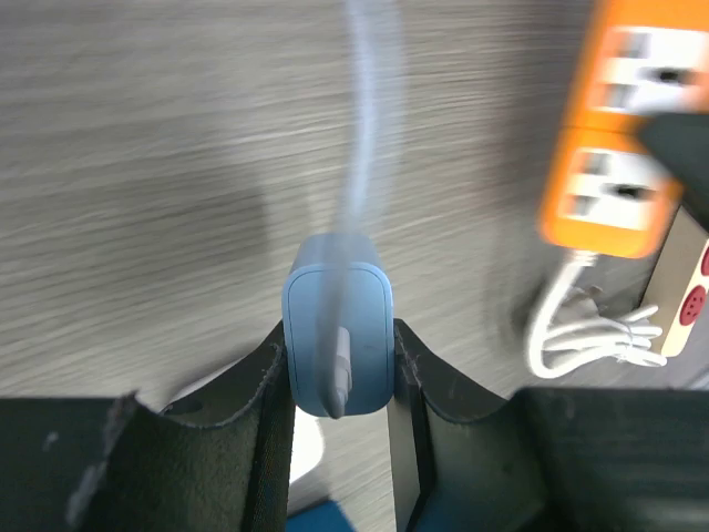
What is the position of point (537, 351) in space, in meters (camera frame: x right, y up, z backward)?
(0.119, -0.054, -0.282)

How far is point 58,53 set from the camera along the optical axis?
126 millimetres

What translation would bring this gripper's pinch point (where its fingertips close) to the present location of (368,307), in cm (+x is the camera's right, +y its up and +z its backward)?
(0.7, 0.8, 3.9)

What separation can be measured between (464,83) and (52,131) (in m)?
0.17

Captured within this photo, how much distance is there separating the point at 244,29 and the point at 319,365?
11.8 centimetres

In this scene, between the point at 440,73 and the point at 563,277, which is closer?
the point at 440,73

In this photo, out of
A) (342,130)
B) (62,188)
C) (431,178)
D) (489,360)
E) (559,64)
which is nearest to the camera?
(62,188)

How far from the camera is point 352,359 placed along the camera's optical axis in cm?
11.4

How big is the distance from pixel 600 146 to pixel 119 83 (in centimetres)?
19.4

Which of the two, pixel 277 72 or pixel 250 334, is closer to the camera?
pixel 277 72

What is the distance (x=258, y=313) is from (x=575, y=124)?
164mm

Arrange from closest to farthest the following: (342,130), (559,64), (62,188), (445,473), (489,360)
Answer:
(445,473) → (62,188) → (342,130) → (559,64) → (489,360)

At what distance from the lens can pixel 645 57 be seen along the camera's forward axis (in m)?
0.18

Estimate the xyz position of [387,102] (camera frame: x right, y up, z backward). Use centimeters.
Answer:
(1.4, 7.2, -18.8)

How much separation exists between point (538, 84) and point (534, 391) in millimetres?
239

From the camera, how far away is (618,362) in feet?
1.30

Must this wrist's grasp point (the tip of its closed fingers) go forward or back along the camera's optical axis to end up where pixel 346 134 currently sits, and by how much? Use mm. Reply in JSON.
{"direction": "forward", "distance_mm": 33}

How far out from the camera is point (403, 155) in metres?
0.20

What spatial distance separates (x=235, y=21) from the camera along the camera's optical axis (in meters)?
0.15

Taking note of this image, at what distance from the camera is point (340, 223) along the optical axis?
194mm

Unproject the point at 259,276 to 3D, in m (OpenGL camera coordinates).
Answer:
(-0.040, -0.003, -0.182)

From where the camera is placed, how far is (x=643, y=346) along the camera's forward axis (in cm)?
33.6

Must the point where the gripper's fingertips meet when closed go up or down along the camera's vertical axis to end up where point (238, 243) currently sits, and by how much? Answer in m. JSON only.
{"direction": "up", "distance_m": 0.028}

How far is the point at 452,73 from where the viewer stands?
0.661 ft

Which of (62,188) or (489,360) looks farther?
(489,360)

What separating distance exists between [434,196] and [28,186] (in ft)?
0.54

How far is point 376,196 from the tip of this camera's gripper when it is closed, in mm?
73
